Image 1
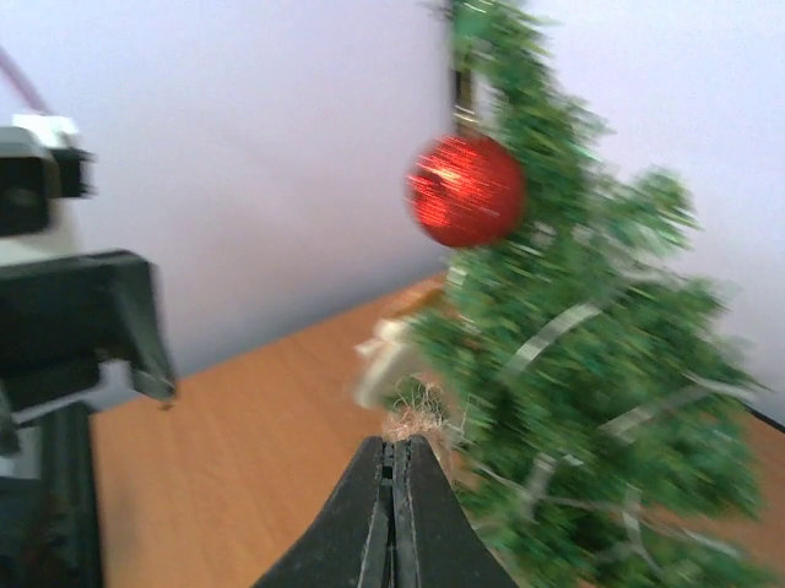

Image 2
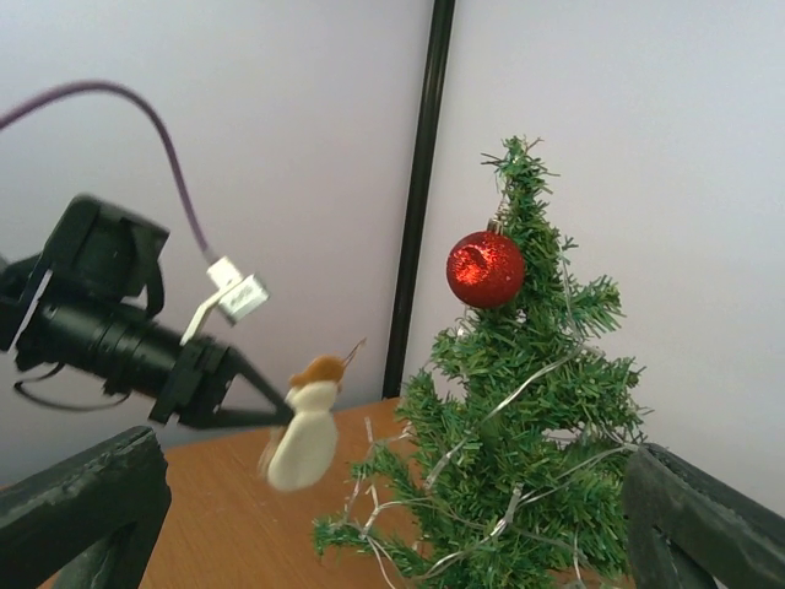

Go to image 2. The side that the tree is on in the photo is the right.
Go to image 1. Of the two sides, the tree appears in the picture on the right.
